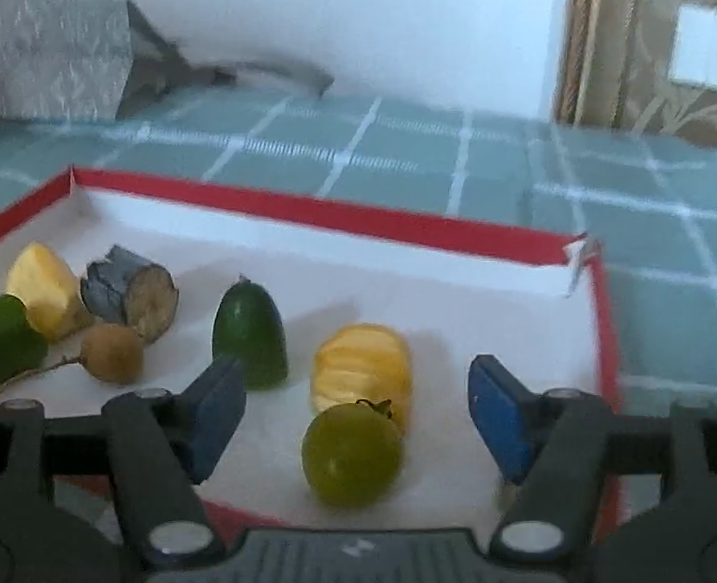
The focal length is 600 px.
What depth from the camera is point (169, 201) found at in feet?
1.129

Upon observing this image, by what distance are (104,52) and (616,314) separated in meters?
0.475

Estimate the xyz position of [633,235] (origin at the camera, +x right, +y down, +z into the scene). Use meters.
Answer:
(0.190, -0.035, 0.384)

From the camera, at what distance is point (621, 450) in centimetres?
8.3

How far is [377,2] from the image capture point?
69.2cm

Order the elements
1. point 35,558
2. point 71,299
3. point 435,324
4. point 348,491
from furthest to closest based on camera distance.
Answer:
point 435,324
point 71,299
point 348,491
point 35,558

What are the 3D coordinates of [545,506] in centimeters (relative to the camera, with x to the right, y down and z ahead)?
(2.2, 2.6, 6.6)

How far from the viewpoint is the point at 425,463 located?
0.723 feet

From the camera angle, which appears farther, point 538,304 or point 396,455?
point 538,304

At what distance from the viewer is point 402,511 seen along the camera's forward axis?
201mm

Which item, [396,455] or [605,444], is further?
[396,455]

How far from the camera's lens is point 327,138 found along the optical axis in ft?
1.628

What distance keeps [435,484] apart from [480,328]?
0.097 meters

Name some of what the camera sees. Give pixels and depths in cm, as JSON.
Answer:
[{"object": "red tray", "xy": [246, 200], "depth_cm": 33.6}]

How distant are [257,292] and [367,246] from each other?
10.0 cm

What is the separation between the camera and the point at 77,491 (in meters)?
0.193

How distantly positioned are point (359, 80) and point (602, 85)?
316 mm

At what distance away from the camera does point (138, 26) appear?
485 mm
